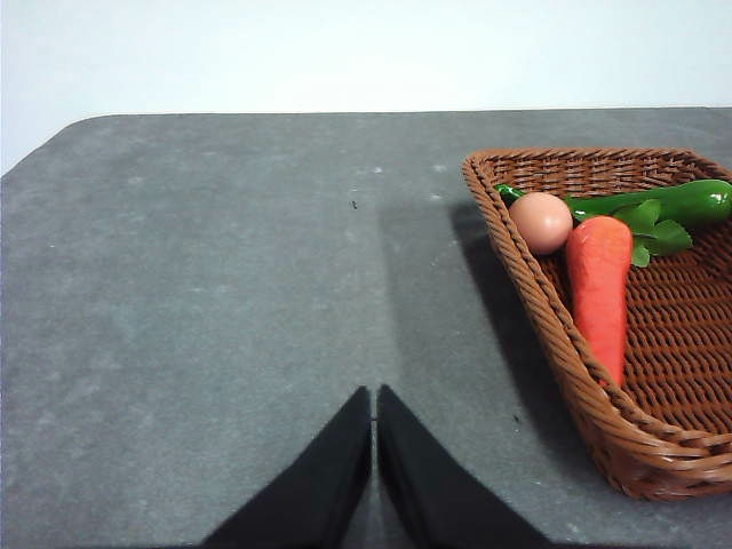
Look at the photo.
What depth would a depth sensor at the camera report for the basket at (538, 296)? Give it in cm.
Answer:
25.4 cm.
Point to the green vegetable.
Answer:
(674, 205)
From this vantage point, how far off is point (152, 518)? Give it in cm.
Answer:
22.2 cm.
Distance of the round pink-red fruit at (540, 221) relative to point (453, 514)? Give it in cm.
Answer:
30.7 cm.
